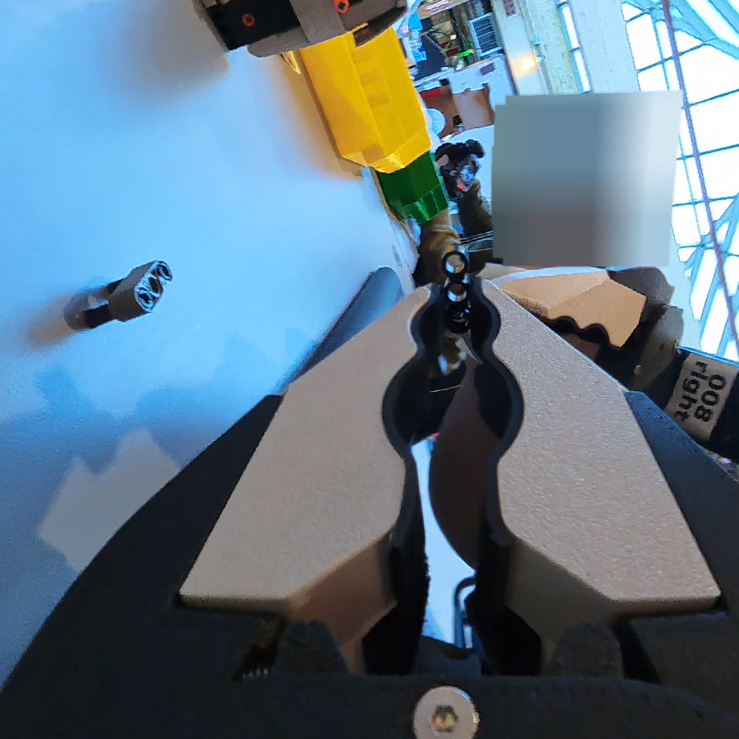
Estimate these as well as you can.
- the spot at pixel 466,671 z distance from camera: 29.9 centimeters.
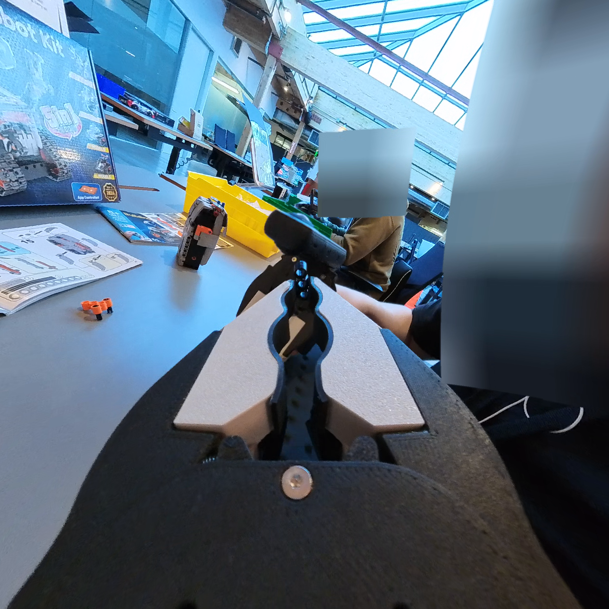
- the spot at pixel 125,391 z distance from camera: 21.8 centimeters.
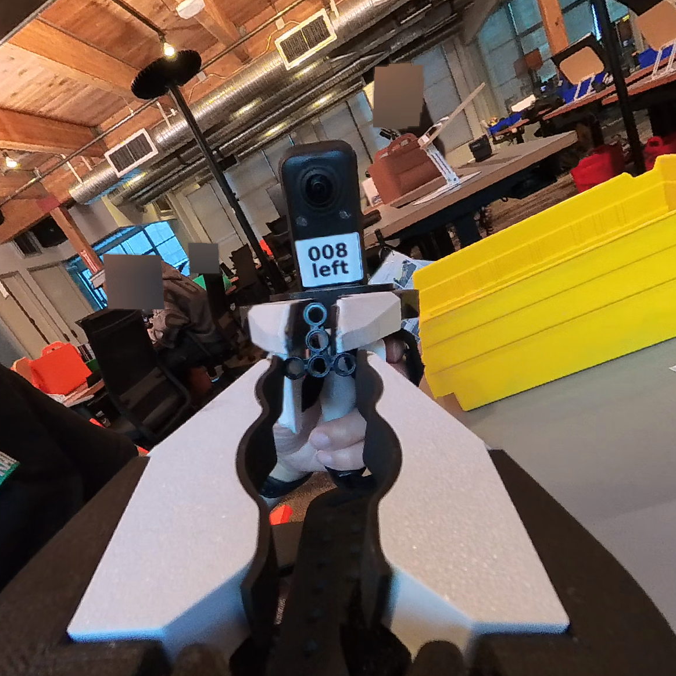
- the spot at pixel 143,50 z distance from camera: 528.0 centimeters.
